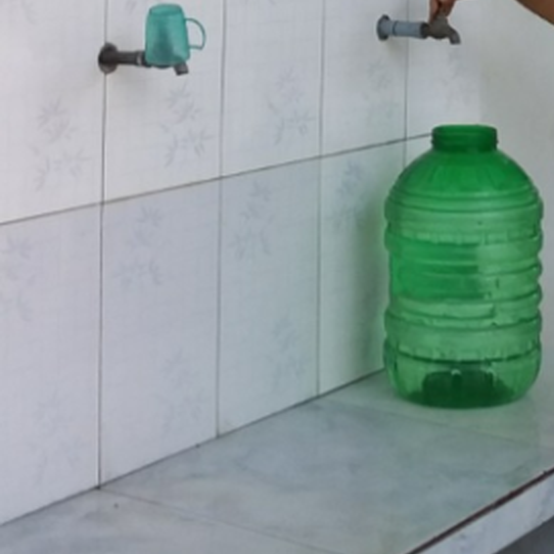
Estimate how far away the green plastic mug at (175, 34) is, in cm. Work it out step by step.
Edges: (178, 4), (178, 72)
Real size ≈ 8.0 cm
Size in pixels = 72 − 4 = 68 px
Focal length ≈ 1650 px
Depth = focal length × real size / size in pixels = 1650 × 8.0 / 68 = 194.1 cm
